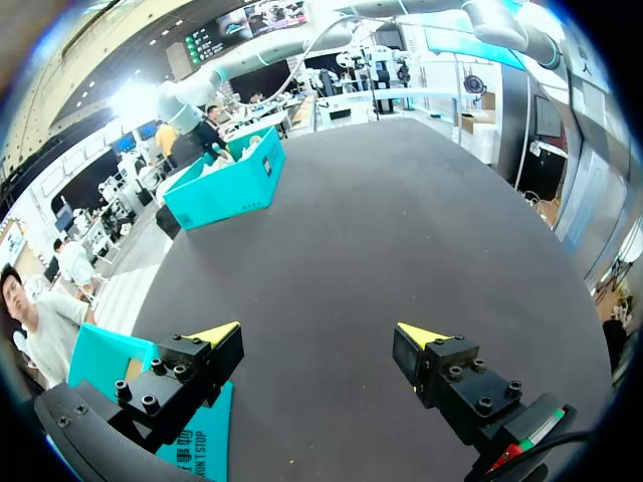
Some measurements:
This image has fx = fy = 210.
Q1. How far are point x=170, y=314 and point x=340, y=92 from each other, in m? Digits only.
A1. 5.370

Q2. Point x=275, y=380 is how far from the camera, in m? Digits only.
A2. 0.228

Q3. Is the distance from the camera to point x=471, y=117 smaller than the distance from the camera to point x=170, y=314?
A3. no

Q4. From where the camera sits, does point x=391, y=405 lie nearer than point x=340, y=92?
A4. yes

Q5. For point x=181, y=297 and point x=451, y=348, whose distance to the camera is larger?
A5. point x=181, y=297

